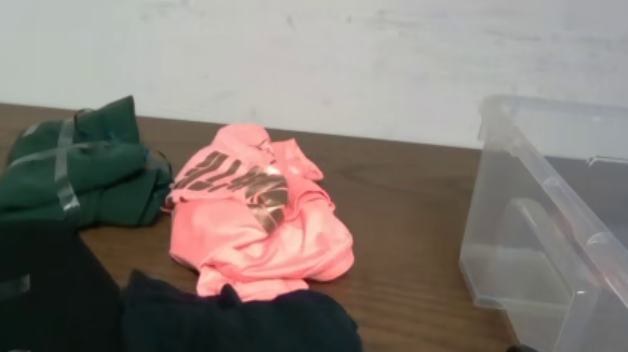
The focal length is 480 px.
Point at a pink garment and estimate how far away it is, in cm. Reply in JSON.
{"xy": [261, 234], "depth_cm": 34.3}
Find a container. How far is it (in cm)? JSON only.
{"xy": [587, 264], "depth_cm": 21.1}
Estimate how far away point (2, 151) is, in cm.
51.4
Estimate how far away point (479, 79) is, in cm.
56.4
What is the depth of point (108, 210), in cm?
39.5
